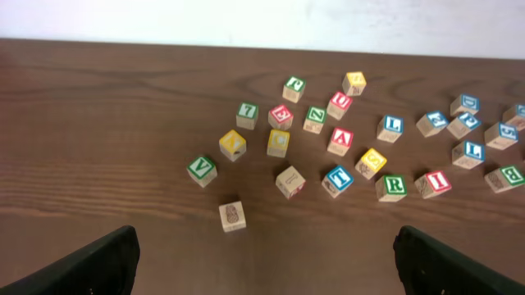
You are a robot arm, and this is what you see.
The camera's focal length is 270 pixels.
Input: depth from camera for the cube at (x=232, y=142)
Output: approx. 402 mm
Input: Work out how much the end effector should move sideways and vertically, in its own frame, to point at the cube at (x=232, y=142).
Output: 47 mm to the left and 98 mm down
